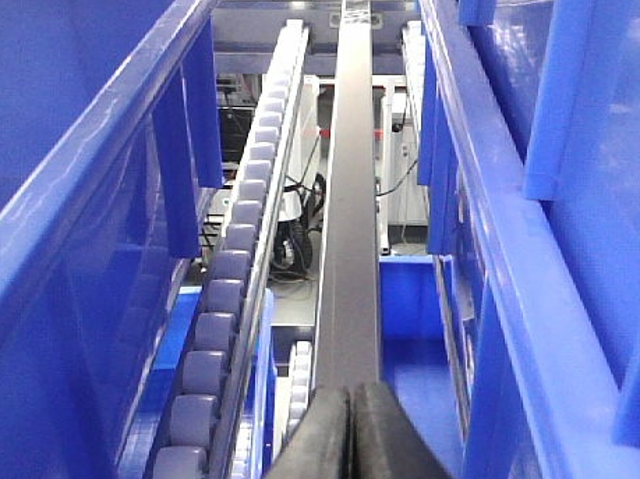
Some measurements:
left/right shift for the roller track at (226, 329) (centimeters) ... left by 7.6
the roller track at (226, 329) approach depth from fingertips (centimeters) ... 29.4
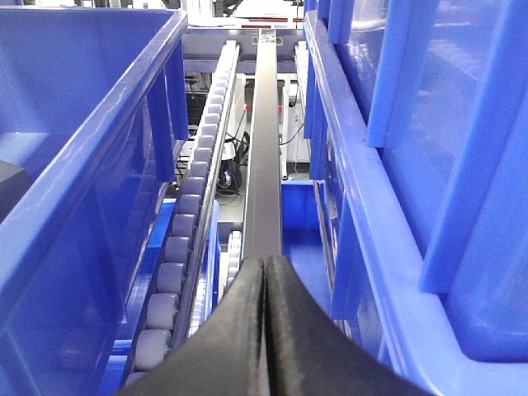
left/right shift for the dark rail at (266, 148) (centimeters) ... right by 0.6
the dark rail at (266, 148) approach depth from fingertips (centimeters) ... 40.9
